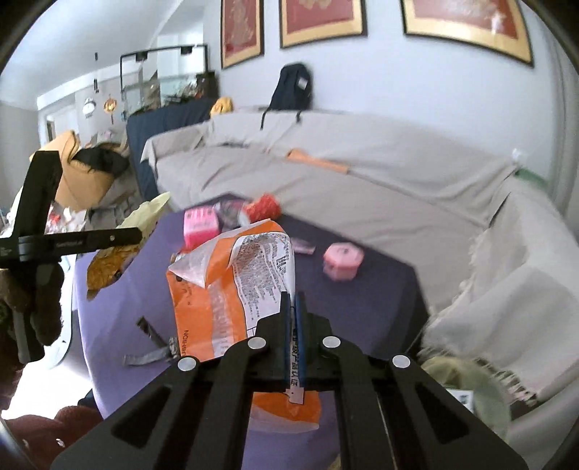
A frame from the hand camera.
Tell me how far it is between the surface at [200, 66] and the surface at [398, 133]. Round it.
That's roughly 2.45 m.
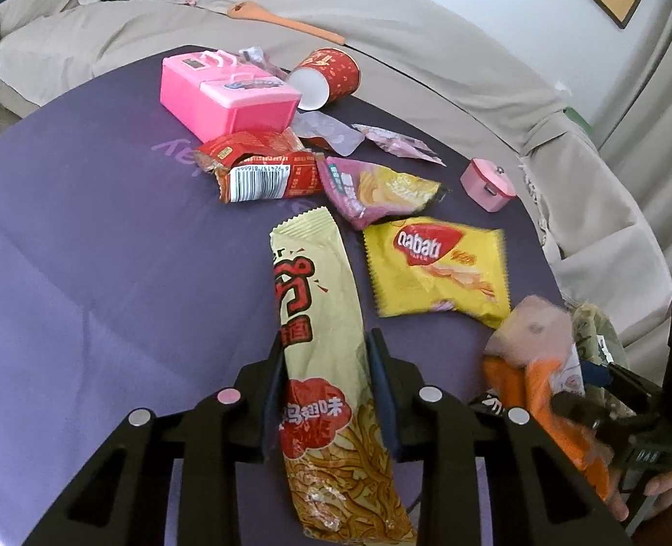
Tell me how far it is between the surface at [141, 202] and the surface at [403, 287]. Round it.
That's roughly 0.16 m.
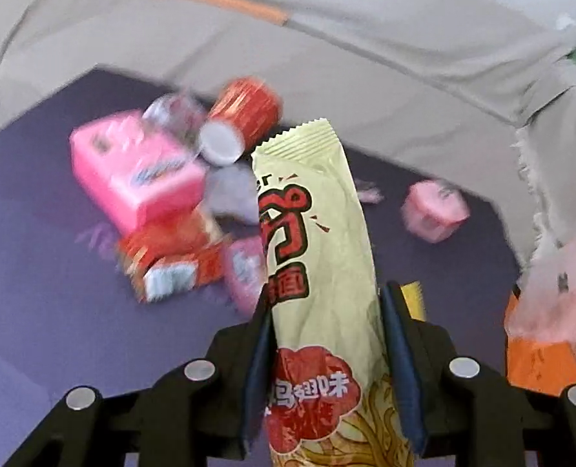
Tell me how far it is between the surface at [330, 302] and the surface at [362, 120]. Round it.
That's roughly 0.56 m.
